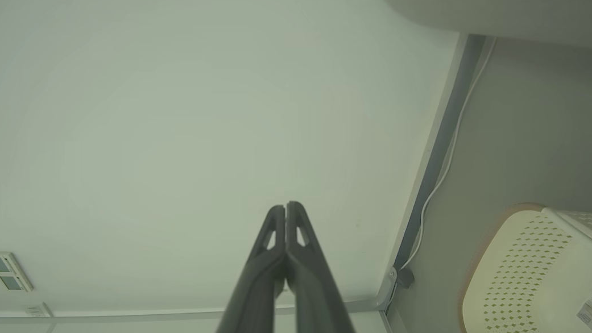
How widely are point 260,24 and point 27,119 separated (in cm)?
57.9

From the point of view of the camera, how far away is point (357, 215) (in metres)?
0.864

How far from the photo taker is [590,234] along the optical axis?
330mm

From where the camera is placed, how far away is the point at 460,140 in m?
0.750

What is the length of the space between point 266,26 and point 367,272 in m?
0.822

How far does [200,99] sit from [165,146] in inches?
5.90

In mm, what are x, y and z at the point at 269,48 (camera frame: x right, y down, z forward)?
(-60, -261, 638)

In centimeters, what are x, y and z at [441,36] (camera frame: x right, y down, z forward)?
(33.6, -30.2, 68.2)

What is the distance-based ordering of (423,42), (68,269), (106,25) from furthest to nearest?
(68,269) → (423,42) → (106,25)

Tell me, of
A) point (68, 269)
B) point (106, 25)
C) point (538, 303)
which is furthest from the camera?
point (68, 269)

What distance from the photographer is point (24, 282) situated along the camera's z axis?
0.801m

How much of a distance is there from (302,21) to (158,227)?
0.658m

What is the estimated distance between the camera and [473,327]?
1.630ft

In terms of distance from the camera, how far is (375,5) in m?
0.638

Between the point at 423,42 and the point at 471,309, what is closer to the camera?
the point at 471,309

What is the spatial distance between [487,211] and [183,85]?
2.461 feet

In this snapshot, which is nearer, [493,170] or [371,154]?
[493,170]

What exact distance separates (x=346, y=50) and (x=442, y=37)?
23.0cm

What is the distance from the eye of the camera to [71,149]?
0.660 metres

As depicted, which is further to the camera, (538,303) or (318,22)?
(318,22)

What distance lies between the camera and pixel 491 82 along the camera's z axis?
0.660 meters

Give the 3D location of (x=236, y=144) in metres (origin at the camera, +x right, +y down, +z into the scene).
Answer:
(-0.155, -0.055, 0.718)

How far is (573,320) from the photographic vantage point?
1.437 ft
